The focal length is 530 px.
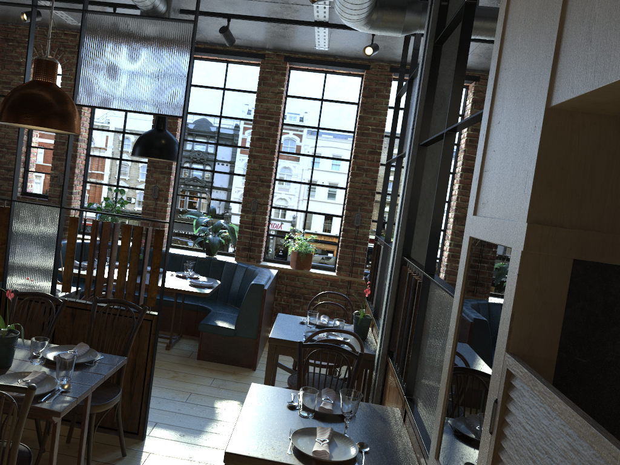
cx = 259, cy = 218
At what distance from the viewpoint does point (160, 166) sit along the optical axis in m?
6.44

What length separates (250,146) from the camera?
631 centimetres

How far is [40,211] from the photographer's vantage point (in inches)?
137

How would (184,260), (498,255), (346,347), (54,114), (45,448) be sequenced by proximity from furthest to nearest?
(184,260) → (346,347) → (45,448) → (54,114) → (498,255)

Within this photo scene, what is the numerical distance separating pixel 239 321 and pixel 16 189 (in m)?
2.39

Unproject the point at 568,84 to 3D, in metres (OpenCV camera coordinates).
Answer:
(0.69, -0.30, 1.20)

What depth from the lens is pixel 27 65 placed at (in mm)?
3435

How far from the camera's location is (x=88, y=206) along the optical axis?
6589 mm

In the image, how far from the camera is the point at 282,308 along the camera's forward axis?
6335mm

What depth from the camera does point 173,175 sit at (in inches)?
257

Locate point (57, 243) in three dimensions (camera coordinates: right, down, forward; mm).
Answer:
(-1305, 162, 3455)

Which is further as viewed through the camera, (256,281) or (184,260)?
(184,260)

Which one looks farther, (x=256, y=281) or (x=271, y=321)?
(x=271, y=321)

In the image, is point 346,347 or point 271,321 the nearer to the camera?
point 346,347

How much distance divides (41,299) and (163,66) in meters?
1.61

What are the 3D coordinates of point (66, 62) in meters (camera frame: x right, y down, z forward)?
(-2.37, -1.92, 6.52)

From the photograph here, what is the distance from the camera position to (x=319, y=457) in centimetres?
201

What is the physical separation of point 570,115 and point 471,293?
25.2 inches

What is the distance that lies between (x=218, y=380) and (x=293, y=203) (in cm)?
260

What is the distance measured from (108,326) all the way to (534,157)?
104 inches

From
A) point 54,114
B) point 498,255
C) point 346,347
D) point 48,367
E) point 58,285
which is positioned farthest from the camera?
point 58,285

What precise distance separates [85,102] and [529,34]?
270cm

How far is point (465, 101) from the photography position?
20.4 feet
